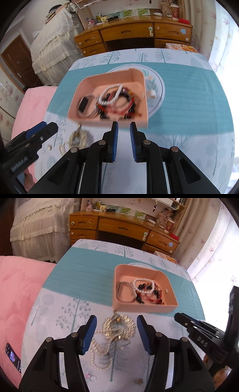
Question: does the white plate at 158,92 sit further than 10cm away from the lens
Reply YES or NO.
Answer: YES

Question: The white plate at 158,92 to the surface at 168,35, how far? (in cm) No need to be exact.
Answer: 75cm

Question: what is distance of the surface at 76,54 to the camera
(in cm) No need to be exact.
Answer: 95cm

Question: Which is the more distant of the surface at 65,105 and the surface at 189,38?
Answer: the surface at 189,38

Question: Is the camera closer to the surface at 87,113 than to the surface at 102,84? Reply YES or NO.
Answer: YES

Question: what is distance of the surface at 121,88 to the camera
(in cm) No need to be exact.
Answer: 22cm

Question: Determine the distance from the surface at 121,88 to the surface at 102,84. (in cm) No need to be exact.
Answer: 8cm

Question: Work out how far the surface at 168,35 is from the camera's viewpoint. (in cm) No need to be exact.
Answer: 59cm

